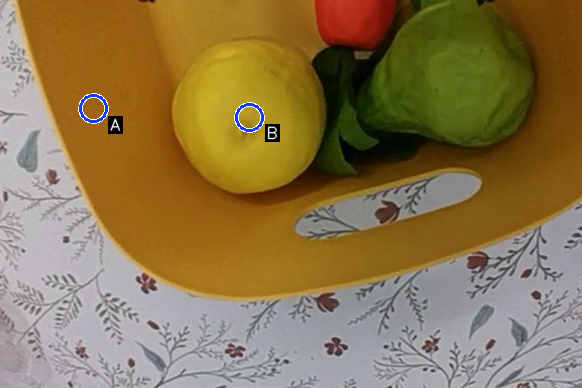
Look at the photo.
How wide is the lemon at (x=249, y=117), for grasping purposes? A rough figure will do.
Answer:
Around 0.07 meters, I'd say.
